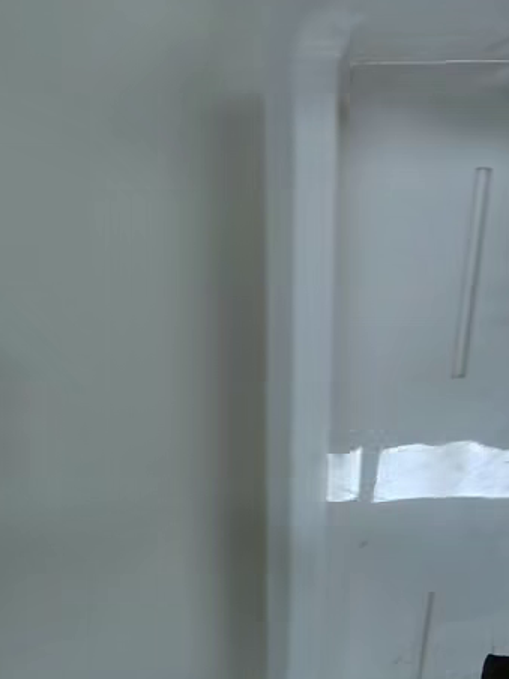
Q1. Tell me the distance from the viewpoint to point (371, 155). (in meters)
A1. About 0.196 m.

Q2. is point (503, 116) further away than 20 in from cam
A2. No.

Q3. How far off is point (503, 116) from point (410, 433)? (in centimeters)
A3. About 11.4 cm.

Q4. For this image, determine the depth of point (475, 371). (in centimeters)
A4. About 22.7 cm.

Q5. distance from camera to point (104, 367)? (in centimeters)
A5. About 20.8 cm.

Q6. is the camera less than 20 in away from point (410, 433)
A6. Yes.

